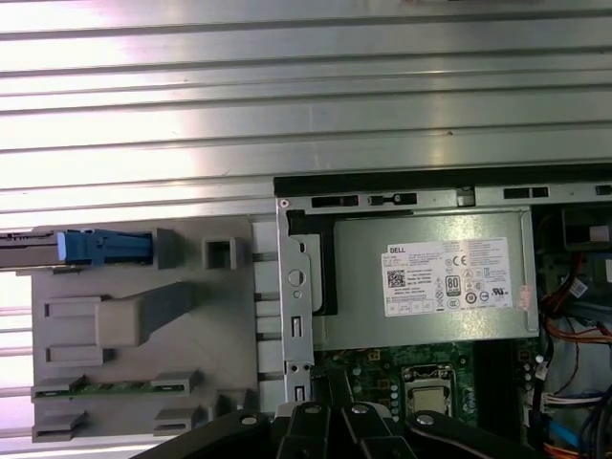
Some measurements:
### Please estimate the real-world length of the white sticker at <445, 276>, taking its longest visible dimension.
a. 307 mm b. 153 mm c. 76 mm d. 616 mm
c.

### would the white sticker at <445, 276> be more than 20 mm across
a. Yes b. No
a.

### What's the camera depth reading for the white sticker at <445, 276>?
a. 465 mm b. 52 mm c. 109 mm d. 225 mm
d.

